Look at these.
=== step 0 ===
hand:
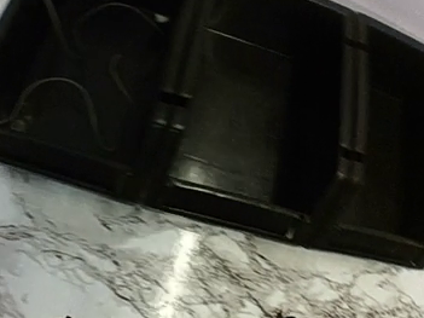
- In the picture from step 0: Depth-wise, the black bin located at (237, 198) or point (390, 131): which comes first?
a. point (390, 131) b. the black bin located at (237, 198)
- b
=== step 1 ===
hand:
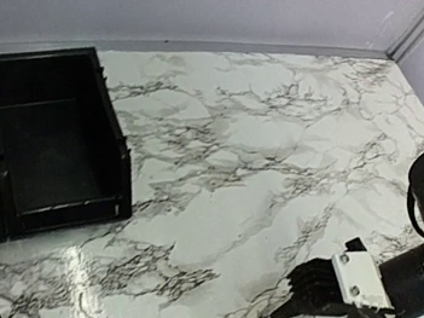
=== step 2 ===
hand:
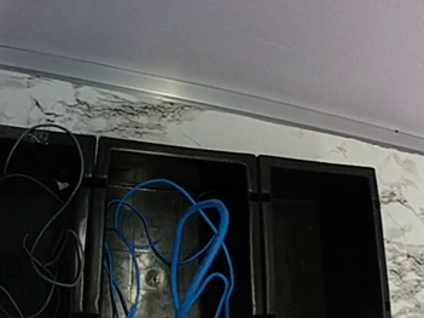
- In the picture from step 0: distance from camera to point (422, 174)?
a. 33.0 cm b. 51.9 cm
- a
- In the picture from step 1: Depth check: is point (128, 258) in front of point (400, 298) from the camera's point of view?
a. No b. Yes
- a
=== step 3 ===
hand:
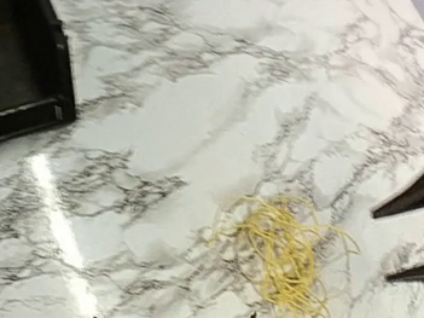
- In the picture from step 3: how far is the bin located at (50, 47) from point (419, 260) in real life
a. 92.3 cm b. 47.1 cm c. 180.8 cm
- b
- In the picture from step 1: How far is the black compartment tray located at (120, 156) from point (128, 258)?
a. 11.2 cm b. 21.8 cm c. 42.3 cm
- a
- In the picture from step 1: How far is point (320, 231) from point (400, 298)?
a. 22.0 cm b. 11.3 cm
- a
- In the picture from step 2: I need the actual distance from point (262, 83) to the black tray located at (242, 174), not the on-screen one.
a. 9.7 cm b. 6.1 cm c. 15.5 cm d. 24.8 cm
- c
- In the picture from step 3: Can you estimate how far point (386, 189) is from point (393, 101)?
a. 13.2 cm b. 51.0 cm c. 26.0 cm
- a
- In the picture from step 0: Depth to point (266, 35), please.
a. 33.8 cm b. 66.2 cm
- a
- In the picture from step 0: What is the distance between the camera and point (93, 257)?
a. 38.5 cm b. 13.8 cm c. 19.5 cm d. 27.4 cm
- d
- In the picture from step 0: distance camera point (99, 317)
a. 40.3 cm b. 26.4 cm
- b
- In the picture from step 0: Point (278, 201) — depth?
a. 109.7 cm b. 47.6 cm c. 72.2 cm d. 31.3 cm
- d
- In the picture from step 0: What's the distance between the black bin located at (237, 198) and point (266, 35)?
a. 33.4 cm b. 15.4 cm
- b
